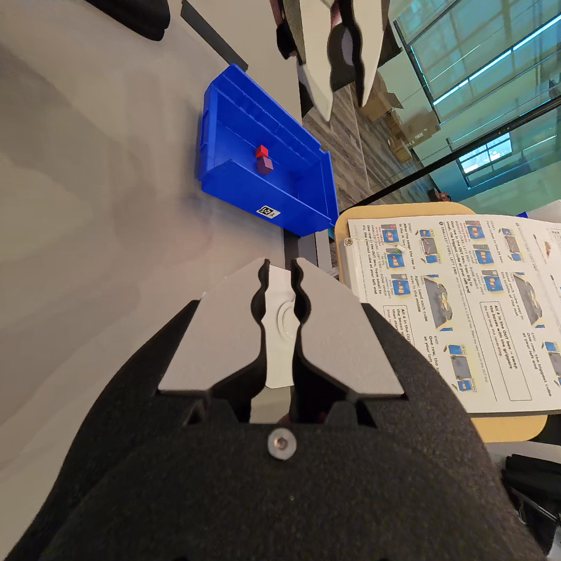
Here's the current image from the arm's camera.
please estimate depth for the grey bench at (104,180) Around 0.309 m.
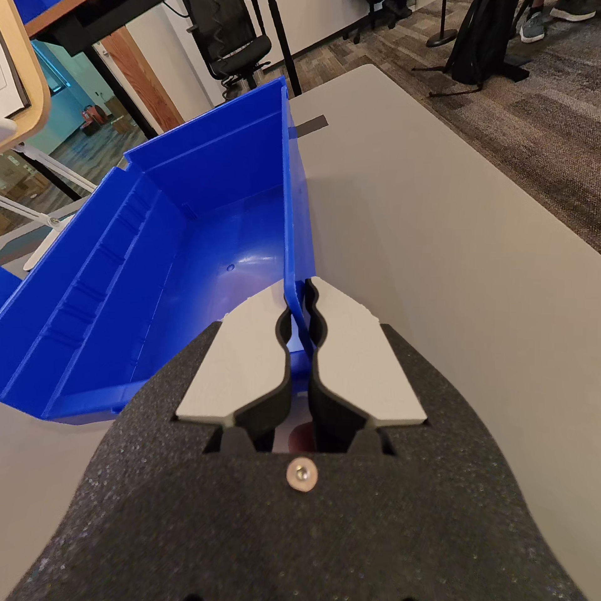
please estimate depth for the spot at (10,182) Around 4.321 m.
